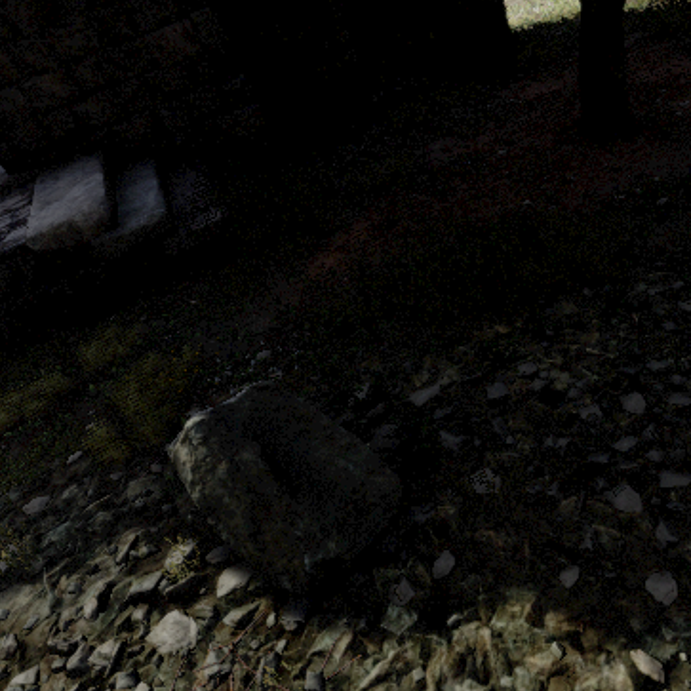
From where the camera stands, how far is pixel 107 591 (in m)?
3.67

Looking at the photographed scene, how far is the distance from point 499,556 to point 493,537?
0.37 feet

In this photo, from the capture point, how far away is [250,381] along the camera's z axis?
4882 millimetres

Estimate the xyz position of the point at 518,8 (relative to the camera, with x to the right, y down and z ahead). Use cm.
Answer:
(458, -881, 1508)

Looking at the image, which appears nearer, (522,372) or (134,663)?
(134,663)

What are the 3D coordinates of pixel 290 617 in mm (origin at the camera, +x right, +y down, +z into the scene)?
(-232, 1296, 3039)

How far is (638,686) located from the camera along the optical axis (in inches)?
87.8

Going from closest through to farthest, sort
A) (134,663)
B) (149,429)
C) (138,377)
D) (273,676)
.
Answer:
(273,676), (134,663), (149,429), (138,377)

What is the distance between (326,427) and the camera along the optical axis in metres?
3.29

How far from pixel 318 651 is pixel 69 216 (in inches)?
220

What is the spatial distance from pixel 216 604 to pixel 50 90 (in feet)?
24.0

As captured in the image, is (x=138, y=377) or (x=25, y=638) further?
(x=138, y=377)

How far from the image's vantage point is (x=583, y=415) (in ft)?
11.0

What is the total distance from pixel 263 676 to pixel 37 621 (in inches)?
62.3

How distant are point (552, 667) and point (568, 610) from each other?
9.8 inches

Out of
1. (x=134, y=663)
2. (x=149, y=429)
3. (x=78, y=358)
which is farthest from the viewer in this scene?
(x=78, y=358)

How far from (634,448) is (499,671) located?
4.32 ft

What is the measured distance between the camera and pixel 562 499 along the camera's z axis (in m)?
3.00

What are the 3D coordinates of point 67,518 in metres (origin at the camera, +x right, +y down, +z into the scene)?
(-1.78, 1.13, 4.42)

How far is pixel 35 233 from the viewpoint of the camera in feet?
22.4

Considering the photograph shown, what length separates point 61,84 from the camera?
824 cm

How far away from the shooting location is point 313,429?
3269mm

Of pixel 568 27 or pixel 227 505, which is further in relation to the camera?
pixel 568 27
